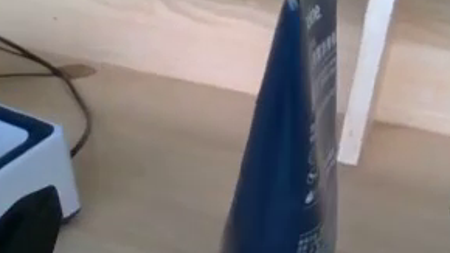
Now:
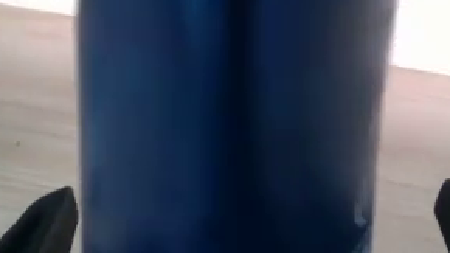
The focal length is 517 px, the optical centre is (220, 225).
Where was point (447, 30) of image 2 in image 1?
out of view
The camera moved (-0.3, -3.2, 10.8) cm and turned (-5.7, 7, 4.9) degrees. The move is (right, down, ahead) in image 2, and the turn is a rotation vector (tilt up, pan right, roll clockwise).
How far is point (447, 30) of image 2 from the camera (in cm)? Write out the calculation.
Same point in image 1: out of view, so can't triangulate
Depth by eye ≈ 36.5 cm
